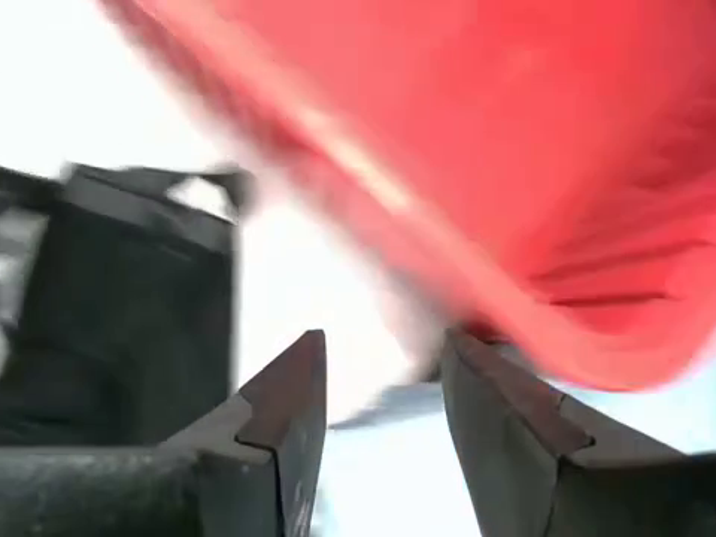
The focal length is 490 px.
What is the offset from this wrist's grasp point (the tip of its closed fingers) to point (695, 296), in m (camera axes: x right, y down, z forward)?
(0.150, -0.006, 0.119)

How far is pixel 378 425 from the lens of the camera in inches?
15.80

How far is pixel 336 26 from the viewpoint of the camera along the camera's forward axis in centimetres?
38.9

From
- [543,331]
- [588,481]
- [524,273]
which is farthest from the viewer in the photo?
[524,273]

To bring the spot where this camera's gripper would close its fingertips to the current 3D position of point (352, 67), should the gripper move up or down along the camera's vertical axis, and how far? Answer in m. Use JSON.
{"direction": "up", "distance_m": 0.180}

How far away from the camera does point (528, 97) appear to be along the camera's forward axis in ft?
1.319

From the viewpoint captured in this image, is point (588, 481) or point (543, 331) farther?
point (543, 331)

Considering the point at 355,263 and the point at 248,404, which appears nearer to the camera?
the point at 248,404

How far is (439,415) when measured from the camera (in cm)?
40.6

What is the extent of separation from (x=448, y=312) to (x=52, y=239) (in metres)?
0.351

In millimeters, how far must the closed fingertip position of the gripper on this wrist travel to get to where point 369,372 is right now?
305

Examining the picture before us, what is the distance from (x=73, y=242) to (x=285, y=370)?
1.347ft

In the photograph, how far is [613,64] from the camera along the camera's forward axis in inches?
15.81

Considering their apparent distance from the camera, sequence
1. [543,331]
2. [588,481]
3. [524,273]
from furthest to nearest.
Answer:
[524,273], [543,331], [588,481]

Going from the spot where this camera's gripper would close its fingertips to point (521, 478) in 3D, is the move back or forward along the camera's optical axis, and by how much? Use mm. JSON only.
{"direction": "back", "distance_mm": 40}

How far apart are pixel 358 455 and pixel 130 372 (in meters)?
0.205

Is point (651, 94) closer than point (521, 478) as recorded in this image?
No

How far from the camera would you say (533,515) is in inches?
2.60

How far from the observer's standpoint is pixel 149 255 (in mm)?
416

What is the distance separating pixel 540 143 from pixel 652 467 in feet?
1.278

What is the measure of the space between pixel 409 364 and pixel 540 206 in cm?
16.6

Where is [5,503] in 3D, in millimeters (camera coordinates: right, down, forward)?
(-27, 18, 35)

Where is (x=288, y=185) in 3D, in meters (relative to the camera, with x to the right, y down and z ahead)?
(-0.063, -0.074, 0.433)

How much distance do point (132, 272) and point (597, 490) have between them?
1.396 feet

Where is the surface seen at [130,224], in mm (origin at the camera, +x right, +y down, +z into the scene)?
(-202, -39, 419)

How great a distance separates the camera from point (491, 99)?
1.311 feet

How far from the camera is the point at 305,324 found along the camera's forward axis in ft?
1.352
